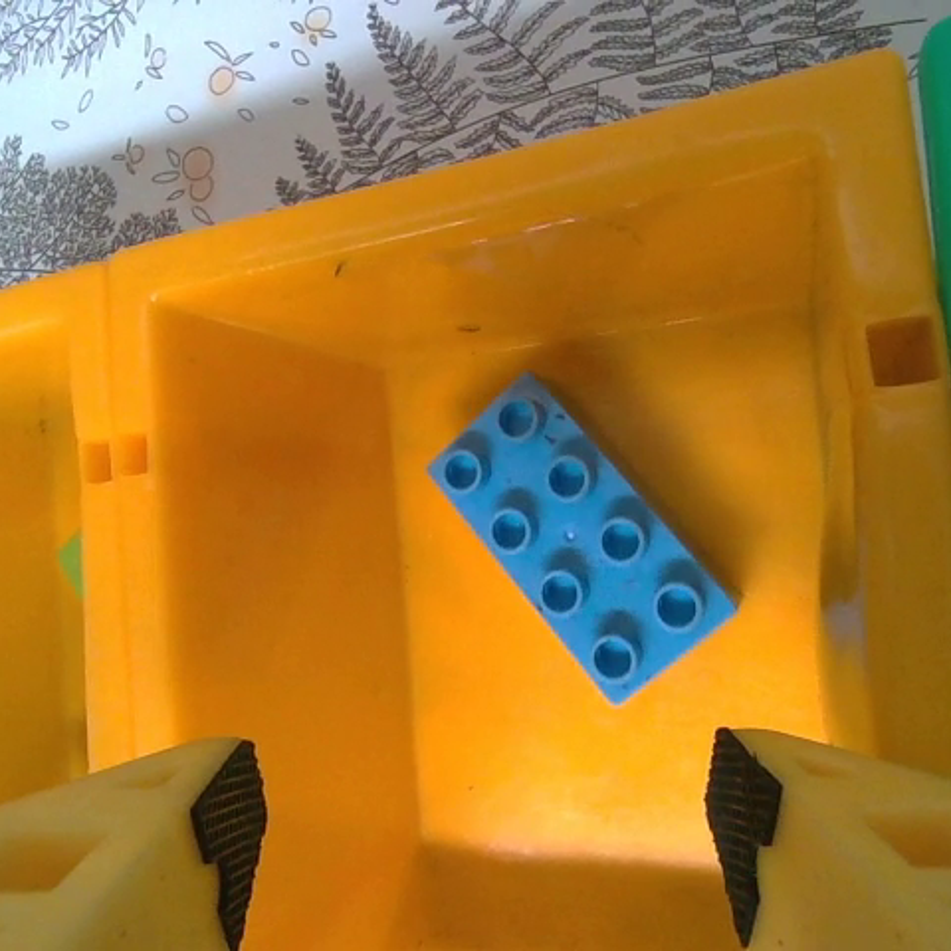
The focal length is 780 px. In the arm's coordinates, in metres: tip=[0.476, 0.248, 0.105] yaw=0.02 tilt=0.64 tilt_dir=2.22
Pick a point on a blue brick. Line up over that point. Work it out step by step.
Blue brick: at (615, 583)
Spot straight below the gripper: (612, 673)
Offset right in the picture ≈ 0.000 m
Offset up in the picture ≈ 0.018 m
Picture right, in the arm's axes = (cos(yaw), sin(yaw)) = (cos(0.02), sin(0.02)) = (1.000, 0.020)
Picture up, in the arm's axes = (-sin(yaw), cos(yaw)) = (-0.020, 1.000)
Move = offset right × picture right + offset up × picture up = 0.000 × (1.000, 0.020) + 0.018 × (-0.020, 1.000) = (0.000, 0.018) m
Goal = tip + move = (0.476, 0.248) + (0.000, 0.018) = (0.476, 0.266) m
Length of the move = √(0.000² + 0.018²) = 0.018 m
Lined up already (within 0.02 m)? 0.018 < 0.02, so yes
